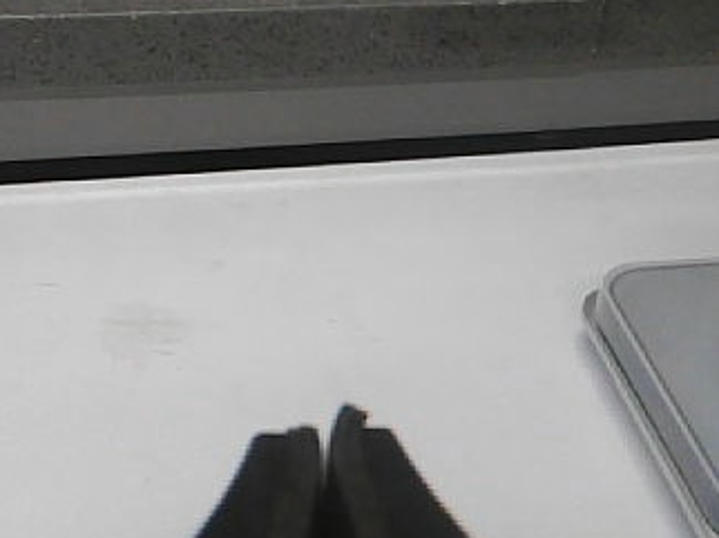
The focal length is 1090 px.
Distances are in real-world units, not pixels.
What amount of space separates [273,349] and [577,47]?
247 millimetres

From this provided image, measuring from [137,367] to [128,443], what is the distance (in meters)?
0.045

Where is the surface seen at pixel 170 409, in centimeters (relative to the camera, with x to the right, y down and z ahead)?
(-7.8, 5.8, 45.0)

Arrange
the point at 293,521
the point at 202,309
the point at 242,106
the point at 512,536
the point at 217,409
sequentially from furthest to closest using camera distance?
1. the point at 242,106
2. the point at 202,309
3. the point at 217,409
4. the point at 512,536
5. the point at 293,521

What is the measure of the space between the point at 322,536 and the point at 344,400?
1.151ft

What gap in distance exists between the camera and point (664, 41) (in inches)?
23.84

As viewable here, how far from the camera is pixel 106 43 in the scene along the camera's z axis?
53.8 centimetres

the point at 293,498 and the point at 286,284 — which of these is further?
the point at 286,284

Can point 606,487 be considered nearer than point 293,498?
No

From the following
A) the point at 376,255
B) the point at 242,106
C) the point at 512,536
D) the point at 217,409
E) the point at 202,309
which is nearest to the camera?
the point at 512,536

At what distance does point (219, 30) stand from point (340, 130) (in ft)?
0.329

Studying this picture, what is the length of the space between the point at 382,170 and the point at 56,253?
0.601ft

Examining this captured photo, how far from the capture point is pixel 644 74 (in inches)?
24.97

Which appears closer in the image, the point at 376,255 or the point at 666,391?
the point at 666,391

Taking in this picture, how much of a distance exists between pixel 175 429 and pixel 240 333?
0.211ft

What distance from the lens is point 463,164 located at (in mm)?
613

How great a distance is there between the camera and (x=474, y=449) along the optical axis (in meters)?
0.443

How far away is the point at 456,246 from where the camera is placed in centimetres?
55.2

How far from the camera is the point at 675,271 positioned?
0.488m

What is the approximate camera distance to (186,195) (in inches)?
22.71

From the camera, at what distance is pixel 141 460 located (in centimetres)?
42.7

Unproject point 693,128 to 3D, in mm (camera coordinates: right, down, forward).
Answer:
(200, -85, 666)

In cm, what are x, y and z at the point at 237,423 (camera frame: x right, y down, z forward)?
(-5.0, 6.3, 44.7)
